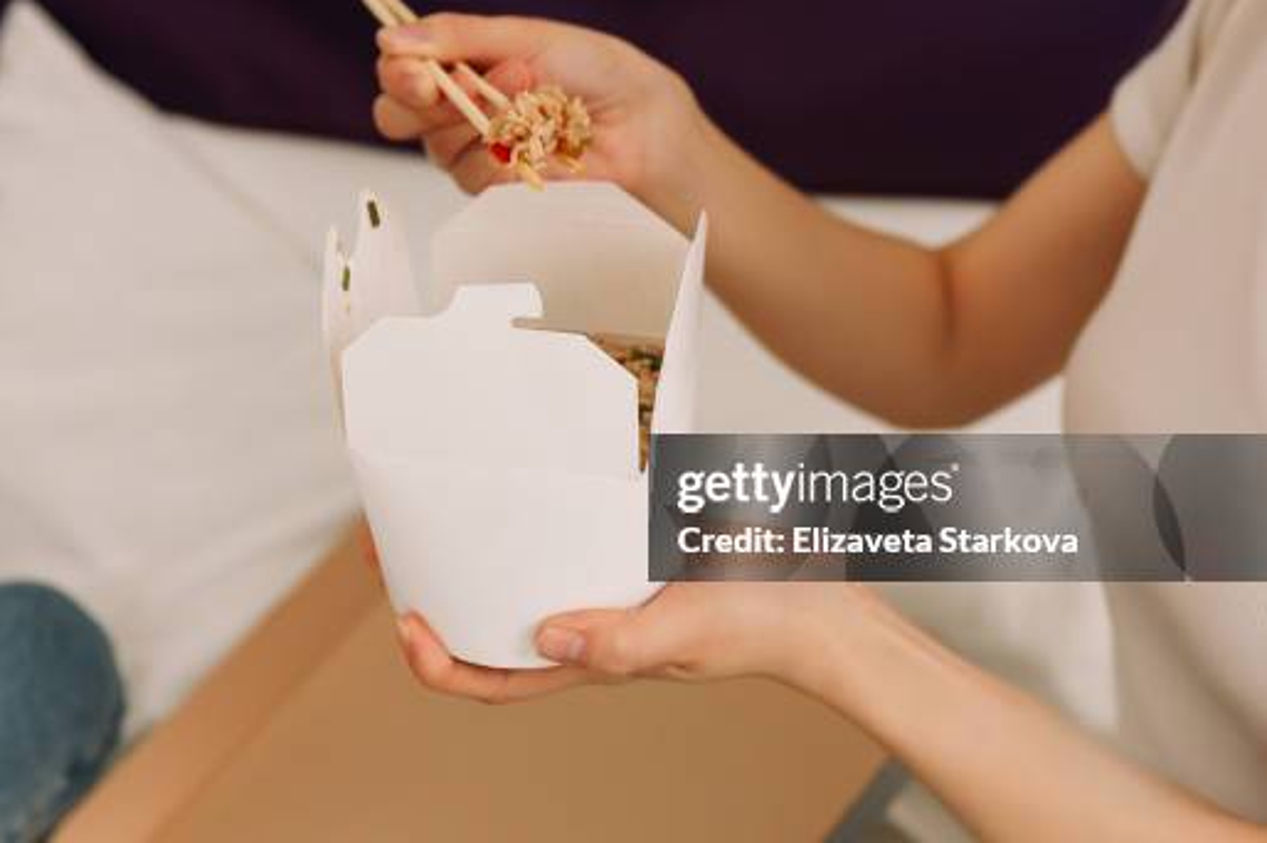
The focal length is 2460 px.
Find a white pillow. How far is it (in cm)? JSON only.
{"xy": [89, 388], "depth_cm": 133.6}
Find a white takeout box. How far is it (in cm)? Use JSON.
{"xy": [511, 405], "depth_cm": 82.6}
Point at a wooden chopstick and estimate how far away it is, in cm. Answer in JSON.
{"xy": [427, 62], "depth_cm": 87.9}
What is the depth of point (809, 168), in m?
1.442
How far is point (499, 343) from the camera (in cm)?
82.6
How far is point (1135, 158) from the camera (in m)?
1.049
